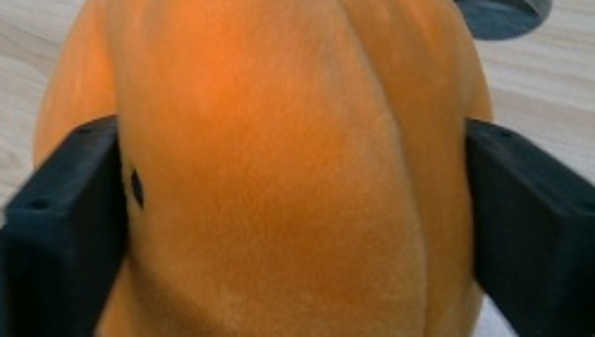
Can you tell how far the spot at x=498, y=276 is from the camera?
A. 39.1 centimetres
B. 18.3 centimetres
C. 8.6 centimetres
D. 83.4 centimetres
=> C
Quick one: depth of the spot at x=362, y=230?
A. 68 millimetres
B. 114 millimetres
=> A
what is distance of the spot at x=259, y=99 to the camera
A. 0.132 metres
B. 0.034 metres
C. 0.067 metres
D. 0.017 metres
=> C
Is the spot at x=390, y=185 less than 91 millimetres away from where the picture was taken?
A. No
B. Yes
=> B
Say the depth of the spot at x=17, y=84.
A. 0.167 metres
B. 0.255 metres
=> B
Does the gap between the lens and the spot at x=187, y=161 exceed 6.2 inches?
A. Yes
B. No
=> B
